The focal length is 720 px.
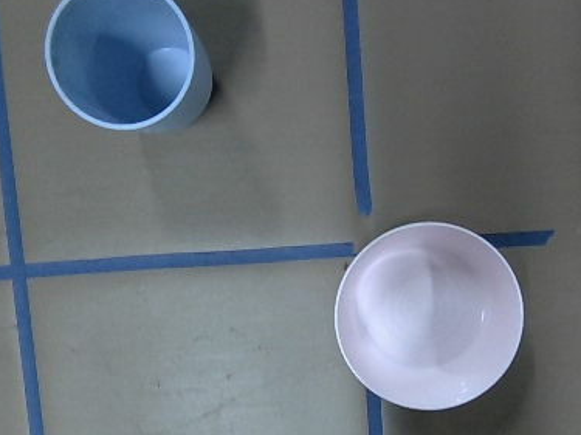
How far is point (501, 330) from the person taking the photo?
453 mm

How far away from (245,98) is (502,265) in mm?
204

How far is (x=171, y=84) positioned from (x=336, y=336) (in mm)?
205

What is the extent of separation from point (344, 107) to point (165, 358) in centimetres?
21.4

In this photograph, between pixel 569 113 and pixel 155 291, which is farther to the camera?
pixel 155 291

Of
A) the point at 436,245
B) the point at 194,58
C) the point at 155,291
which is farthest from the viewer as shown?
the point at 155,291

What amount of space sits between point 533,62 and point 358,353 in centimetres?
22.7

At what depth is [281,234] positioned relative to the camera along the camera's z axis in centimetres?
49.7

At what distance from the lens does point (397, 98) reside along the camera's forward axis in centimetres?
48.6

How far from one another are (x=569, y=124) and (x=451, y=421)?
0.726 feet

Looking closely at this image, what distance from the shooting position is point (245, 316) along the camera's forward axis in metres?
0.501

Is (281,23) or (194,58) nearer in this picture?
(194,58)

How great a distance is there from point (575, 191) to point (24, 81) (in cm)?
38.0

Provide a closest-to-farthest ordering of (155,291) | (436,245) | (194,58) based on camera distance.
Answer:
(194,58)
(436,245)
(155,291)

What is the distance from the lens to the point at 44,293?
51.5cm

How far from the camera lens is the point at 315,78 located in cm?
49.1

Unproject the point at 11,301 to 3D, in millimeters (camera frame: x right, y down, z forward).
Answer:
(-192, 59, 517)

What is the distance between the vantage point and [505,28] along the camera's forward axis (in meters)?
0.476

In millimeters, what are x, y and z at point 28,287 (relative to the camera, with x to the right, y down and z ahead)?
(-180, 49, 516)

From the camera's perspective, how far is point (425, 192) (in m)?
0.486

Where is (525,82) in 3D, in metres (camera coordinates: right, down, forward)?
(0.158, -0.091, 0.476)

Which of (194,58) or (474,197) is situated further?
(474,197)

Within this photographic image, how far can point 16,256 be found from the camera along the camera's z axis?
20.31 inches
